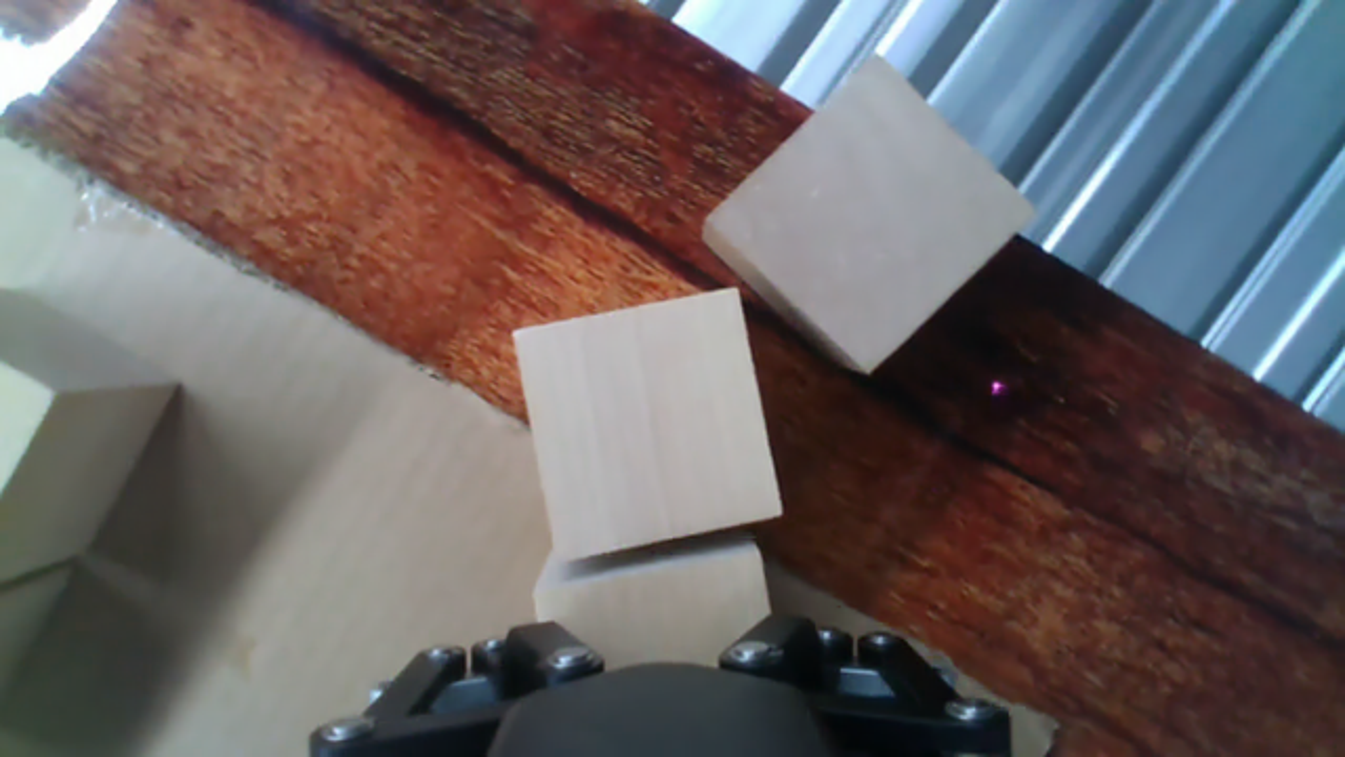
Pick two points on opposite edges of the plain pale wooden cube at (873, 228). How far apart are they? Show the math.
Physical size: about 5.7 cm
Endpoints: (785, 140), (944, 299)
Apparent size = sqrt((944 - 785)^2 + (299 - 140)^2) = 225 px
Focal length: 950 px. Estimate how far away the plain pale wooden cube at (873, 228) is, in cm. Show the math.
Depth = focal length * physical size / apparent size = 950 * 5.7 / 225 = 24.1 cm
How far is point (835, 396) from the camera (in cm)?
30.3
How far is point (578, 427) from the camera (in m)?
0.242
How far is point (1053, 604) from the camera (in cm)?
30.6
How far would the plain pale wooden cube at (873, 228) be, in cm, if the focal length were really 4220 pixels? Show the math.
Depth = focal length * physical size / apparent size = 4220 * 5.7 / 225 = 106.9 cm
